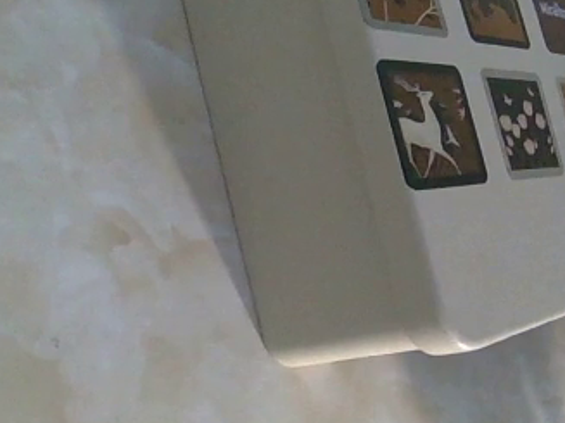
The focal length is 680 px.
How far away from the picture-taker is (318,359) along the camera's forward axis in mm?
234

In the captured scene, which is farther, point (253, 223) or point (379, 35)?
point (253, 223)

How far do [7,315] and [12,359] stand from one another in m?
0.013

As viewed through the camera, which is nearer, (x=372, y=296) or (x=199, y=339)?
(x=372, y=296)

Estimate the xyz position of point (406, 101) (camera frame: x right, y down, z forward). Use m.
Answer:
(0.036, -0.032, 0.199)

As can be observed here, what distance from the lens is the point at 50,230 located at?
210mm

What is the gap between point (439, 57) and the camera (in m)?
0.216

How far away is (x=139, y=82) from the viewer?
0.806ft

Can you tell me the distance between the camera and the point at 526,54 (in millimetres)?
251

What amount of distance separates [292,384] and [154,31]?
14.1 centimetres

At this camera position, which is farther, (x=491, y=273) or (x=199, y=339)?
(x=199, y=339)

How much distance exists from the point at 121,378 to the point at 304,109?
0.103m

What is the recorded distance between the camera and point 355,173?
0.203 metres

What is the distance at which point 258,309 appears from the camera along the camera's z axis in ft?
0.824

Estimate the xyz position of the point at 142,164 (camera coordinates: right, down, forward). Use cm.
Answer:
(-4.9, -1.6, 23.7)

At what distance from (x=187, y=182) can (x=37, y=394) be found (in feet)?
0.298

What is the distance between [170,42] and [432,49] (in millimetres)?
101

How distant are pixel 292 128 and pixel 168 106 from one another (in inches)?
2.10

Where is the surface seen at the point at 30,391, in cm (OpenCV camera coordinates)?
(-7.3, 5.2, 19.2)

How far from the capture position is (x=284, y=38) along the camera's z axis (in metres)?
0.224

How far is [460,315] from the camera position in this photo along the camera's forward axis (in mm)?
189

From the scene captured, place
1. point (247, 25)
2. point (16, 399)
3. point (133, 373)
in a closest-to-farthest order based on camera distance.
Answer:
point (16, 399)
point (133, 373)
point (247, 25)

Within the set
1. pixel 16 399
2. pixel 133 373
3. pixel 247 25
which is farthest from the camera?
pixel 247 25
